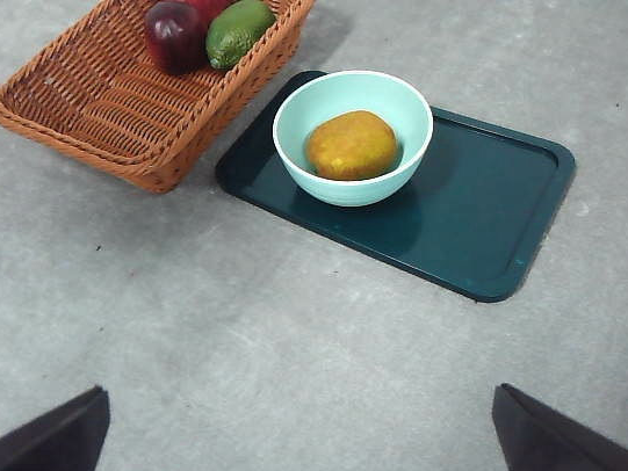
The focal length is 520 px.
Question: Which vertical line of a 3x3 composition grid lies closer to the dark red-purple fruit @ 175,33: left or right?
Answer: left

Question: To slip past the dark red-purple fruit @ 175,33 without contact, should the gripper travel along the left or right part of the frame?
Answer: right

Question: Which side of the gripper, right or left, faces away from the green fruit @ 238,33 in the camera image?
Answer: right

